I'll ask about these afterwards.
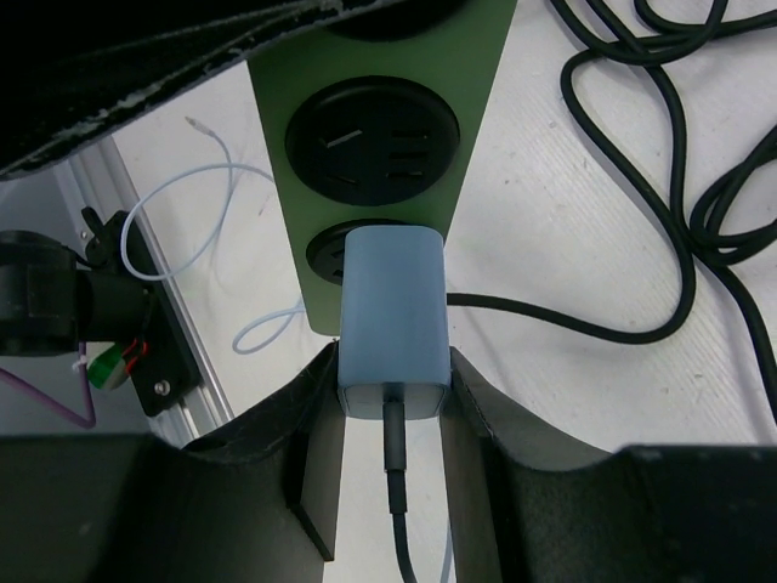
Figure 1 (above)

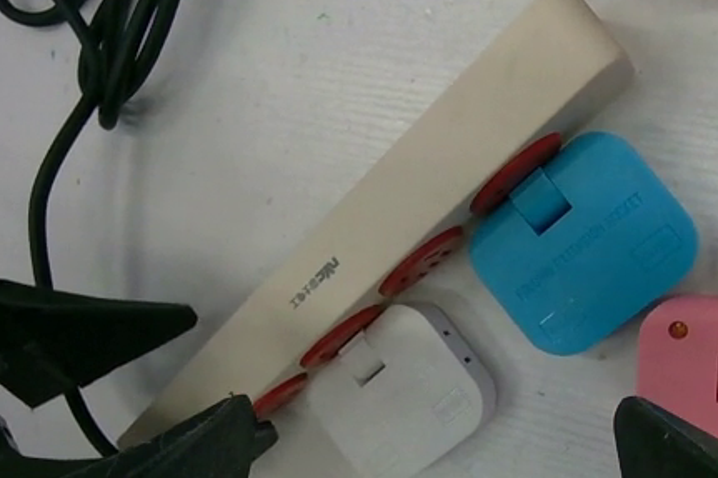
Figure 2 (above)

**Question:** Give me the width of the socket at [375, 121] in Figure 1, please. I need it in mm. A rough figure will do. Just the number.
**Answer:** 37

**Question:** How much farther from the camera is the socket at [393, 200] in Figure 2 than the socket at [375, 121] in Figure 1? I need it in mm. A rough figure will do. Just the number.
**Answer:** 113

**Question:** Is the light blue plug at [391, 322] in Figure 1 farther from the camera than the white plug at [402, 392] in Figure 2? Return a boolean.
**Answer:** false

